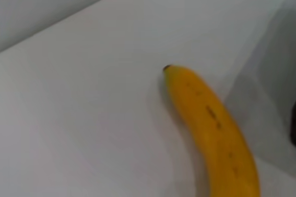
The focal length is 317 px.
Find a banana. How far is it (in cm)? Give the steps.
Location: (214, 135)
Opposite edges: (194, 141), (236, 125)
Span in the image = √((236 - 194)² + (141 - 125)²) = 45 px
True span ≈ 3.7 cm
Depth = focal length · true span / span in the image = 317 · 3.7 / 45 = 26.1 cm
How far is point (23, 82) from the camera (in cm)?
31.6
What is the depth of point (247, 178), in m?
0.230
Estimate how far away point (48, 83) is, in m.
0.318
